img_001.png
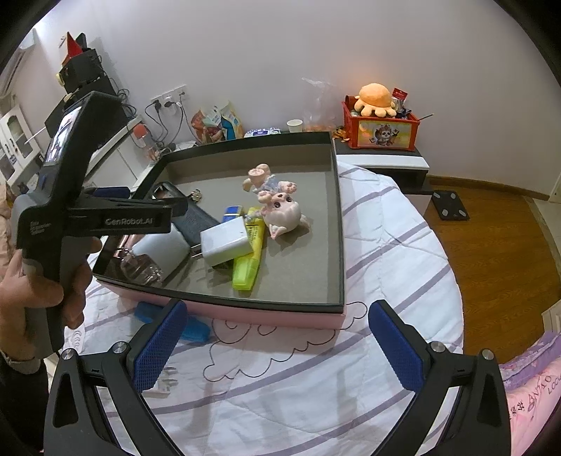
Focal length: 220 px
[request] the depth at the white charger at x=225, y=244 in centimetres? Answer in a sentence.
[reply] That's 20.0 cm.
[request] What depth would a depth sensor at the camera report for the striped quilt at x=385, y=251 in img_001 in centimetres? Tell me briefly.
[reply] Estimated at 20.7 cm.
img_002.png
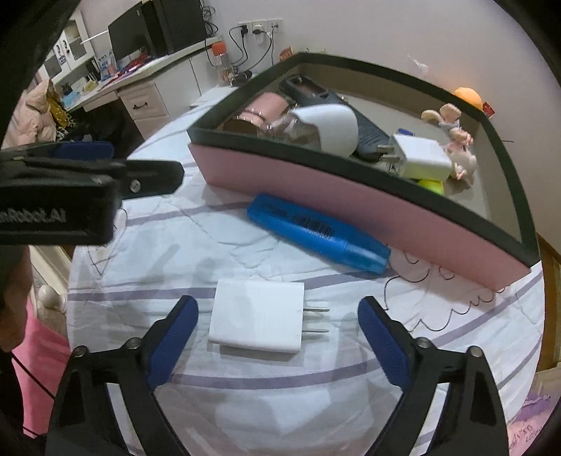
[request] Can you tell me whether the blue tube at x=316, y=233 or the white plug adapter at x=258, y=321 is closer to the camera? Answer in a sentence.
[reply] The white plug adapter is nearer the lens.
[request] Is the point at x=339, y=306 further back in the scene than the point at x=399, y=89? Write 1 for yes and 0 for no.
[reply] 0
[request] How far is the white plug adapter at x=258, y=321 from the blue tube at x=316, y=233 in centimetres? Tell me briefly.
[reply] 6.5 cm or so.
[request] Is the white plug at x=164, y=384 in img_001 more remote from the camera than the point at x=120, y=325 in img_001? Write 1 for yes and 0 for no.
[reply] 0
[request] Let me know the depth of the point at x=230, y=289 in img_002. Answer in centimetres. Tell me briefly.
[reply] Maybe 11.7 cm.
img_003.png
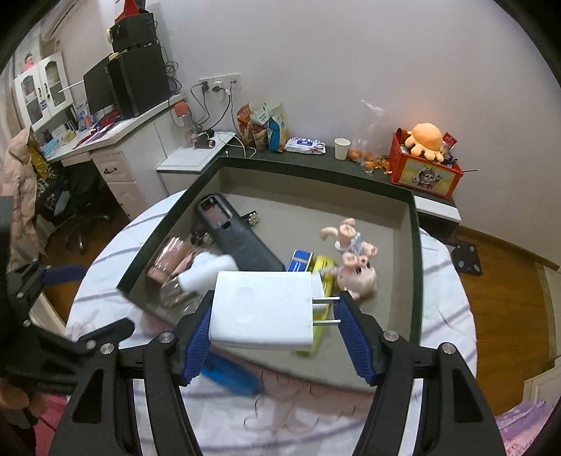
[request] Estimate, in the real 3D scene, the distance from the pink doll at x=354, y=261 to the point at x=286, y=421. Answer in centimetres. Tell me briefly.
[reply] 16.1 cm or so.
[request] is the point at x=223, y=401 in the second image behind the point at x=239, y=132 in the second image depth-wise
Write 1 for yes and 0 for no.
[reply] 0
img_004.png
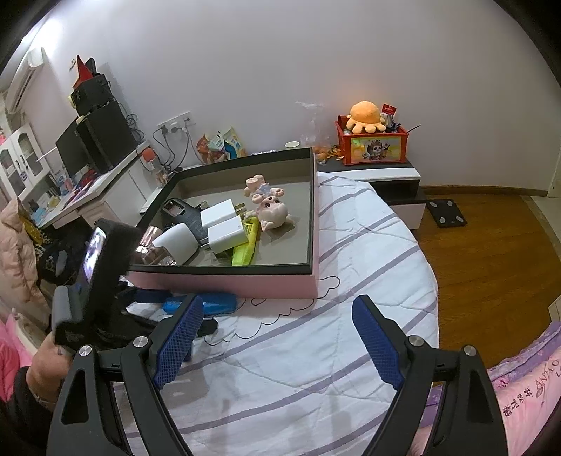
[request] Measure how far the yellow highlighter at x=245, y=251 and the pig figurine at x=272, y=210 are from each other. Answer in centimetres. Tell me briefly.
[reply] Around 6.1 cm.
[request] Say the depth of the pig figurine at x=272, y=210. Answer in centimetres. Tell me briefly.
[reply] Around 27.5 cm.
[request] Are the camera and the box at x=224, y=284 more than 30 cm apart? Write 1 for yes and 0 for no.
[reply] 0
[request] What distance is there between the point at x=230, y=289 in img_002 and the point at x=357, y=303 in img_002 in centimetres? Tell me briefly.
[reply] About 7.8 cm.
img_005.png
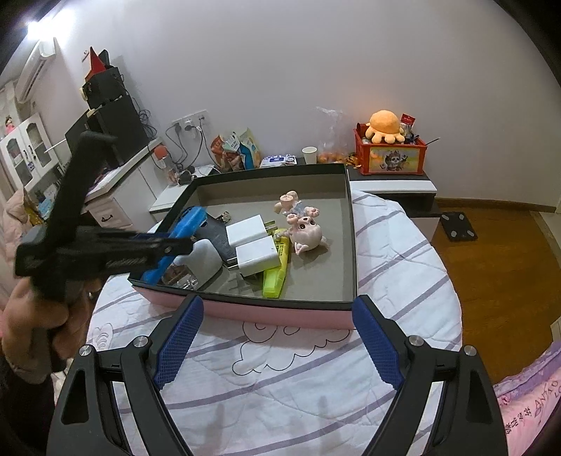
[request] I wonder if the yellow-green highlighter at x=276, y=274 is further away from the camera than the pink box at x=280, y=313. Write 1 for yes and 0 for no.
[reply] 1
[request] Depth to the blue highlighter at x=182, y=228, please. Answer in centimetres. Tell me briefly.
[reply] Depth: 22.5 cm.
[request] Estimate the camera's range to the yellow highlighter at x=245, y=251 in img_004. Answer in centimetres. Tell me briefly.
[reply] 26.7 cm, roughly.
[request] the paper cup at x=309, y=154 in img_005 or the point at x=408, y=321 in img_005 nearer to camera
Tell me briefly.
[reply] The point at x=408, y=321 in img_005, I think.
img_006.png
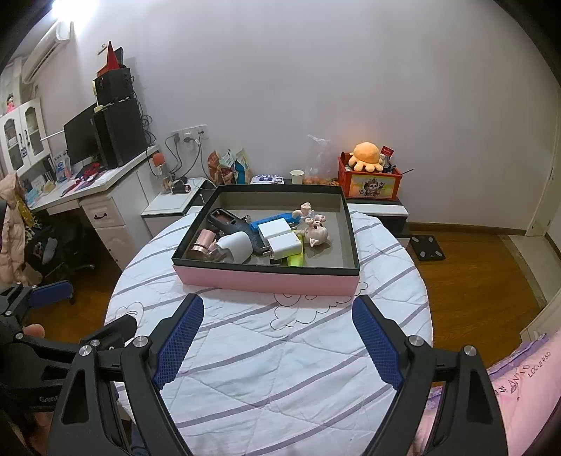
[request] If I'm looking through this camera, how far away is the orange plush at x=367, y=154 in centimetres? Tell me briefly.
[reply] 98.2 cm from the camera.
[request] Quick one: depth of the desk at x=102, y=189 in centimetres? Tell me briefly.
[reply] Estimated at 79.2 cm.
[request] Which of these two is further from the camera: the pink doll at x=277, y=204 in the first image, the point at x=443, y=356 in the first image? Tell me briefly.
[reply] Farther: the pink doll at x=277, y=204 in the first image
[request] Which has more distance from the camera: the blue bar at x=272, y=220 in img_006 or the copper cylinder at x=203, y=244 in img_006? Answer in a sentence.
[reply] The blue bar is more distant.
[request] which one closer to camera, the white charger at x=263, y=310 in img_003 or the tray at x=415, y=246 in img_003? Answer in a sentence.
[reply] The white charger is the nearer one.
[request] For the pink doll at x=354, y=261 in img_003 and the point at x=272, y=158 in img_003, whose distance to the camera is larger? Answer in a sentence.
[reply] The point at x=272, y=158 in img_003 is the farther one.
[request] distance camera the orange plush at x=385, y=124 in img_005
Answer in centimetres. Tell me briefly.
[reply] Maybe 76.6 cm.
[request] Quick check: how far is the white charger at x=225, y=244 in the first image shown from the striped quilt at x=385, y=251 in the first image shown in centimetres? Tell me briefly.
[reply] Roughly 16.2 cm.
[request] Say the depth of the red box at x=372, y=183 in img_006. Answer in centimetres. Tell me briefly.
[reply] Looks like 103.2 cm.
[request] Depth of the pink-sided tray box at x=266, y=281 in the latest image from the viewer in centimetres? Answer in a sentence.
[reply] It's 30.9 cm away.
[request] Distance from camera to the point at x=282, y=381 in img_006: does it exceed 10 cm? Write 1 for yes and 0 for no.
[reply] 1
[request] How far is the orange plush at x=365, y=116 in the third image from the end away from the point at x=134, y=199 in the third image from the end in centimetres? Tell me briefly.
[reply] roughly 128.2 cm
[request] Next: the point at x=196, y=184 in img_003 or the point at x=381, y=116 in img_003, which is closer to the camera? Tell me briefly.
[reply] Going with the point at x=196, y=184 in img_003.
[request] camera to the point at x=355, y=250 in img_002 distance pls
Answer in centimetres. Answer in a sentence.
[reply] I'd say 12.9 cm.
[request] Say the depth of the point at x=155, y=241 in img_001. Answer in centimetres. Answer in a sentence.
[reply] It's 20.8 cm away.
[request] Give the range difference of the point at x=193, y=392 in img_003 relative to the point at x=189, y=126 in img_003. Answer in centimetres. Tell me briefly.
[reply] Roughly -81.7 cm.
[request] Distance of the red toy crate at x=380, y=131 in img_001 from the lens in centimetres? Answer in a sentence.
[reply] Its depth is about 77.1 cm.
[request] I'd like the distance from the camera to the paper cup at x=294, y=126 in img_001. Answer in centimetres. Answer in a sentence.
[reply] It's 91.8 cm away.
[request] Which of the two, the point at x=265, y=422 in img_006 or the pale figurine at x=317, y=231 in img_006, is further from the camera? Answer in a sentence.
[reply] That would be the pale figurine at x=317, y=231 in img_006.
